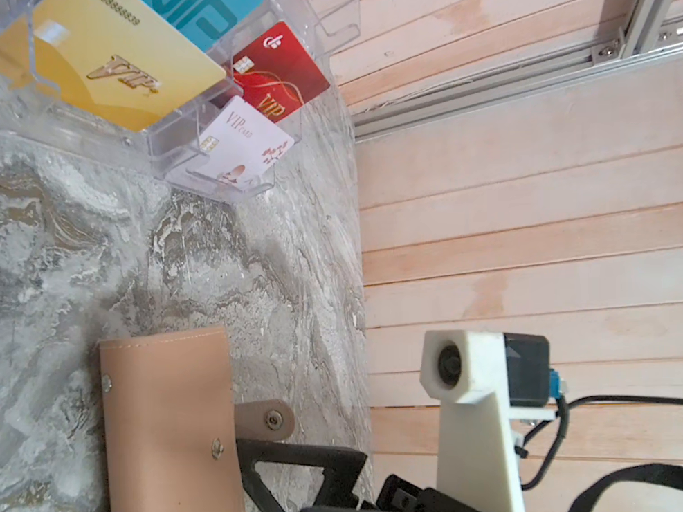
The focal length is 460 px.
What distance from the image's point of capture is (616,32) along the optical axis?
78.1 centimetres

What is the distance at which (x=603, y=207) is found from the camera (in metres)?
0.766

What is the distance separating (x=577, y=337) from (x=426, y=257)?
22.6 centimetres

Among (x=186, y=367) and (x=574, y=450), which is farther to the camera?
(x=574, y=450)

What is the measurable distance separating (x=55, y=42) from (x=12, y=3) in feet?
0.050

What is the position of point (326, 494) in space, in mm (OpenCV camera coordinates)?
(-9, 123, 250)

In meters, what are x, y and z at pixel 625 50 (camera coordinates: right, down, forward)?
(0.362, -0.250, 0.764)

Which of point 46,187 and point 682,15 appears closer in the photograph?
point 46,187

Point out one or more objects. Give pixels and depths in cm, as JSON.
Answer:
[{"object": "holder", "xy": [168, 477], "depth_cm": 16.9}]

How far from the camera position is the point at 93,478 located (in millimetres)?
163

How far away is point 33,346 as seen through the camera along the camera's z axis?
0.476ft

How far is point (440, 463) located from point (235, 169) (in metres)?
0.191

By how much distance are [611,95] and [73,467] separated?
844 mm

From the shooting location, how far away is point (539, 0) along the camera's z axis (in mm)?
710

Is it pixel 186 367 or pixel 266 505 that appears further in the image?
pixel 266 505

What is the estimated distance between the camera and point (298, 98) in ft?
0.991

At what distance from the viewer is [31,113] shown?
158 mm

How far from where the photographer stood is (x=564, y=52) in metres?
0.800
